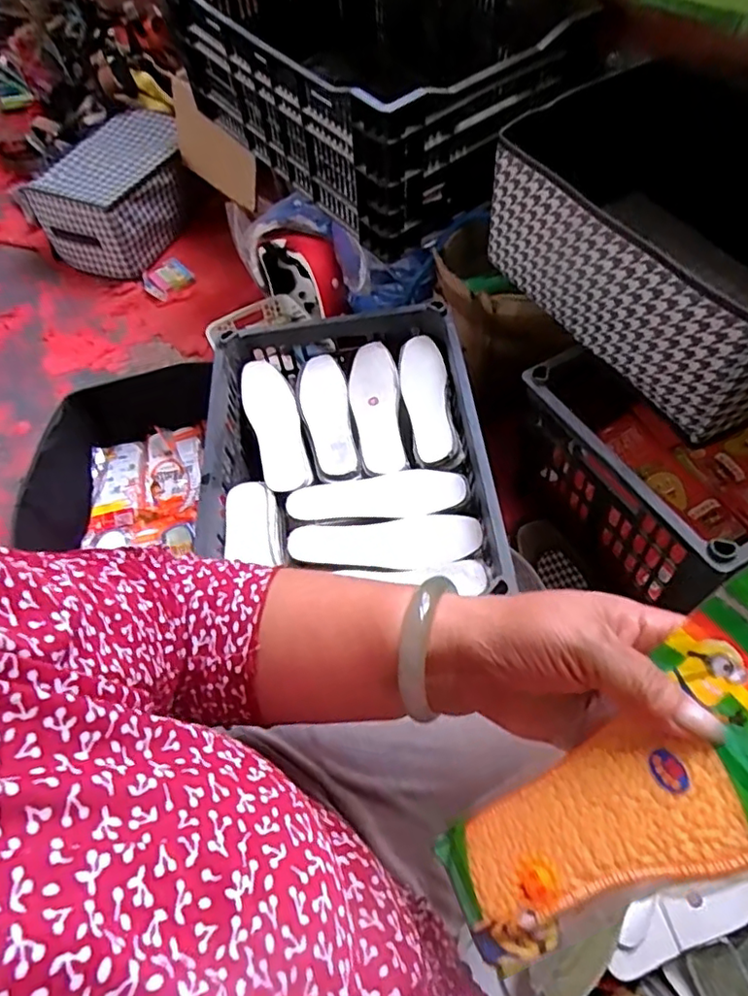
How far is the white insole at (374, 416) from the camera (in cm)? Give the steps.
Opposite edges: (369, 342), (384, 474)
Actual size ≈ 18.5 cm
Apparent size = sqrt((384 - 369)^2 + (474 - 342)^2) = 133 px
Focal length ≈ 600 px
Distance = focal length * actual size / apparent size = 600 * 18.5 / 133 = 83.5 cm
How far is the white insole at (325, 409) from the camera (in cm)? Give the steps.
Opposite edges: (316, 356), (336, 480)
Actual size ≈ 17.7 cm
Apparent size = sqrt((336 - 316)^2 + (480 - 356)^2) = 126 px
Distance = focal length * actual size / apparent size = 600 * 17.7 / 126 = 84.3 cm
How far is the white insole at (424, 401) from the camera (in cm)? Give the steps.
Opposite edges: (417, 336), (435, 465)
Actual size ≈ 18.1 cm
Apparent size = sqrt((435 - 417)^2 + (465 - 336)^2) = 130 px
Distance = focal length * actual size / apparent size = 600 * 18.1 / 130 = 83.5 cm
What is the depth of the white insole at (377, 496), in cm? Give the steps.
Opposite edges: (286, 509), (469, 486)
Actual size ≈ 23.2 cm
Apparent size = sqrt((469 - 286)^2 + (509 - 486)^2) = 184 px
Distance = focal length * actual size / apparent size = 600 * 23.2 / 184 = 75.7 cm
